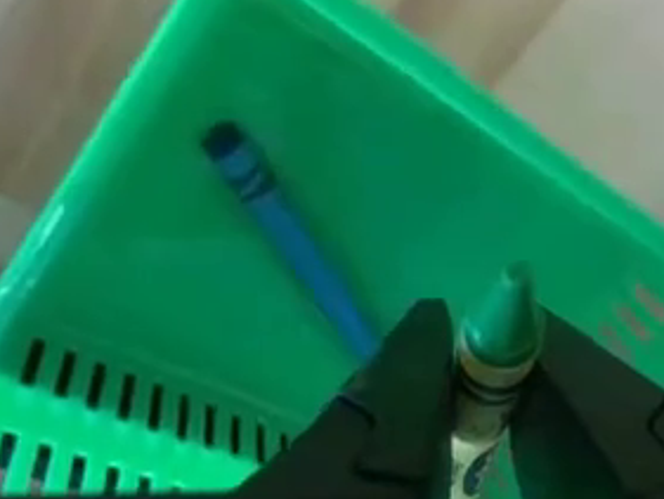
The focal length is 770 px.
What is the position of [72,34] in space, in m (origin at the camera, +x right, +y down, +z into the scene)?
(-0.051, -0.043, 0.155)

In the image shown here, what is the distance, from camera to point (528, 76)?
175 millimetres

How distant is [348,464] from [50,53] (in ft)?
0.40

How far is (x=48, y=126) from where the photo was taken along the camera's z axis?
6.48 inches

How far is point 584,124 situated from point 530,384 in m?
0.12

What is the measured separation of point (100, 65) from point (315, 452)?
11.7 centimetres

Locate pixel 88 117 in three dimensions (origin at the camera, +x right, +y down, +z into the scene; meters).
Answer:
(-0.050, -0.028, 0.164)

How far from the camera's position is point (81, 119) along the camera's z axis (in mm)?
164

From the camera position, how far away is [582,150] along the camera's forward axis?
0.616 feet

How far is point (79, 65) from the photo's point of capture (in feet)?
0.52

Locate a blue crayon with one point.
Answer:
(287, 242)

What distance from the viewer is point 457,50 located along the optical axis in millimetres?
168

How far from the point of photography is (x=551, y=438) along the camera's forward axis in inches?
2.94

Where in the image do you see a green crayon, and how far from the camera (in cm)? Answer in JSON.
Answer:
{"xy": [485, 377], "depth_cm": 8.9}

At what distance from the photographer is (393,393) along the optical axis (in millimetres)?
76
